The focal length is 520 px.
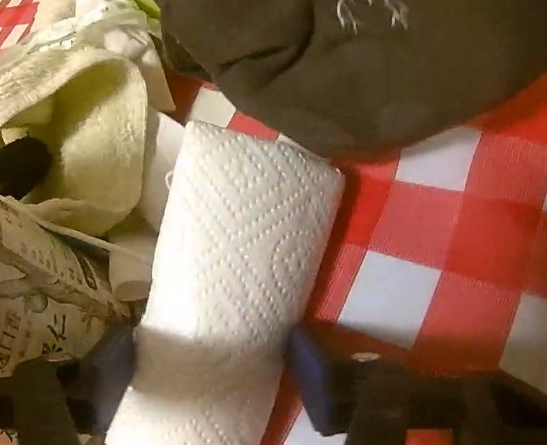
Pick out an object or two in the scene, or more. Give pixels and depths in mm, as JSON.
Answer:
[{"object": "white paper towel roll", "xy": [233, 255], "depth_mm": 139}]

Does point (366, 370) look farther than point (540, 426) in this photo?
Yes

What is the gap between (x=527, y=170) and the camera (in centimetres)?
15.4

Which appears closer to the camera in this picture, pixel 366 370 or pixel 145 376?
pixel 366 370

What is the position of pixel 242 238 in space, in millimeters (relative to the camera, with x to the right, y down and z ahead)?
(-8, 4, 142)

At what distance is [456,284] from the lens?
0.493ft

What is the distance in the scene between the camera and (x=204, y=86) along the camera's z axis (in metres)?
0.237

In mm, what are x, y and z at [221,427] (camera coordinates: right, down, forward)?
(-13, 55, 132)

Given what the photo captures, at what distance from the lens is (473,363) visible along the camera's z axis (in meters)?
0.138

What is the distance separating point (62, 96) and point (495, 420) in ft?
0.679

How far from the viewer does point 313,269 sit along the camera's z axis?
15.0 centimetres

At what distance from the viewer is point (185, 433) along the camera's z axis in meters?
0.129

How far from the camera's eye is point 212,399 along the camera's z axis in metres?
0.131

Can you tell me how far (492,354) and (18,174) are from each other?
0.188 metres

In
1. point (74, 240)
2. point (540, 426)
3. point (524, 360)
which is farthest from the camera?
point (74, 240)

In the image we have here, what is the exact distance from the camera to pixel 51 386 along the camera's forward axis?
0.274ft
